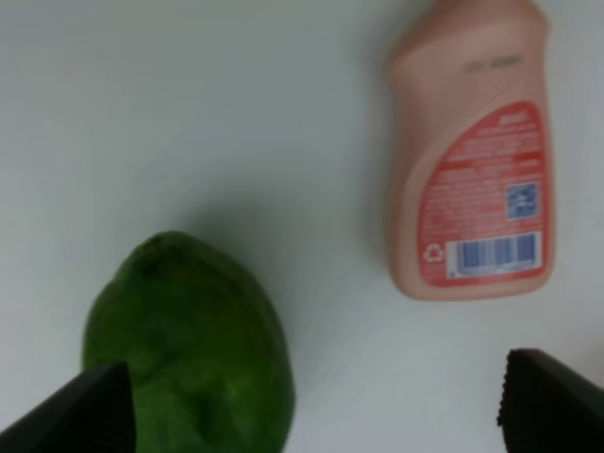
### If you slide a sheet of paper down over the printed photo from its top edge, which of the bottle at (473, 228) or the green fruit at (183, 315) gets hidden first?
The bottle.

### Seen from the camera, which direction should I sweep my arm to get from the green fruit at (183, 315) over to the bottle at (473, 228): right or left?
Right.

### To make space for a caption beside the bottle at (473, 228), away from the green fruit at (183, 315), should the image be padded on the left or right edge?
Right.

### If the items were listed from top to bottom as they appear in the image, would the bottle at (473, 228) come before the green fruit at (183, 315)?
Yes.

